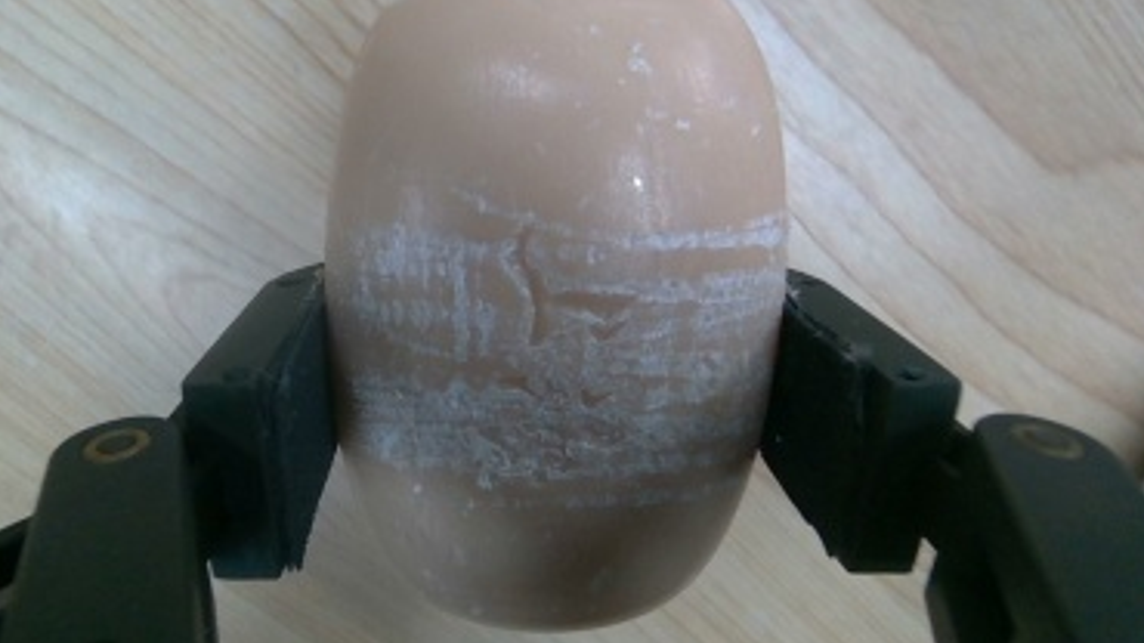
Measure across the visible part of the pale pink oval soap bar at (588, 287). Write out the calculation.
True span ~ 5.3 cm
Edge pixels: (329, 287), (783, 287)
Apparent span = 783 - 329 = 454 px
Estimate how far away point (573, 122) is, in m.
0.07
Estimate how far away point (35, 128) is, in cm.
10.8
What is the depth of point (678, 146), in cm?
6.7
